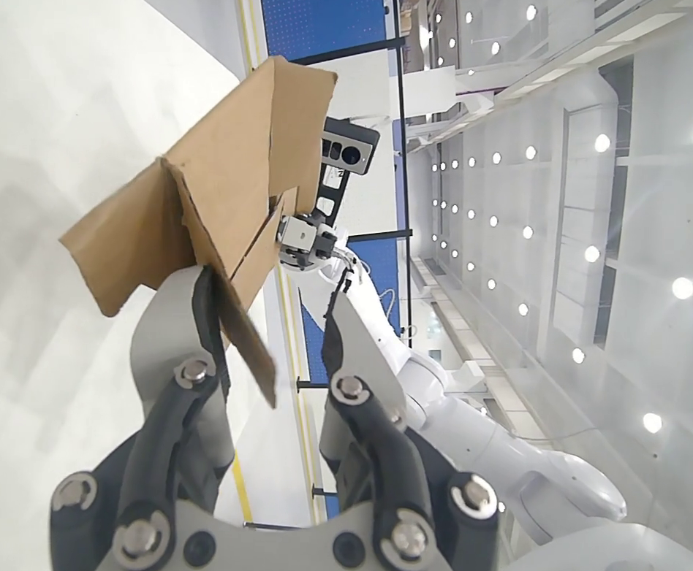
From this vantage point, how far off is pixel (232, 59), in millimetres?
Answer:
2389
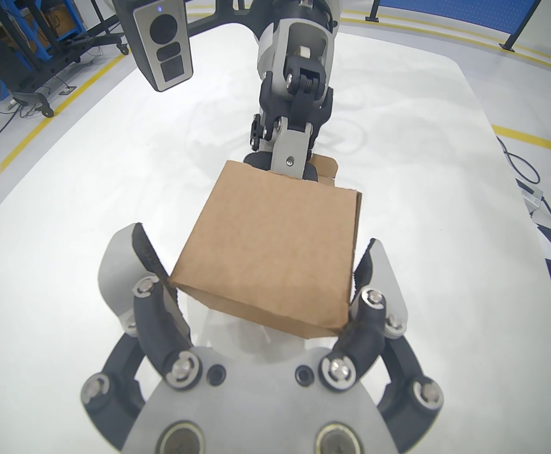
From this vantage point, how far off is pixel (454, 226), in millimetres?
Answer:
203
